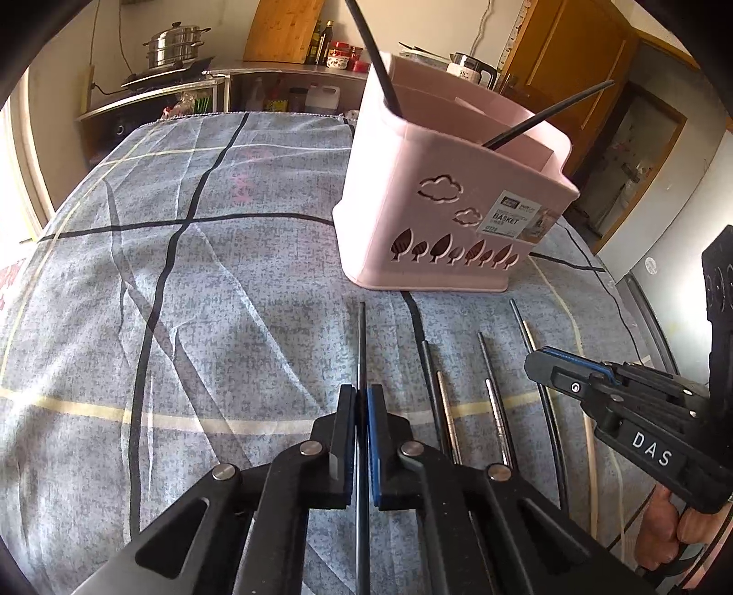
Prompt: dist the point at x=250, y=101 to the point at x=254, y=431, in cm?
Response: 146.5cm

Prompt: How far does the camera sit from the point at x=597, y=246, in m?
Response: 2.077m

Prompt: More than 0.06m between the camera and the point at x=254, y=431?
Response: yes

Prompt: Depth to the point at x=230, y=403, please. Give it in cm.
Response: 12.2cm

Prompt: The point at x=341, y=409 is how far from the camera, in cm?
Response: 10.2cm

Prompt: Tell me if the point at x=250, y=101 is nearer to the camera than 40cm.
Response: no

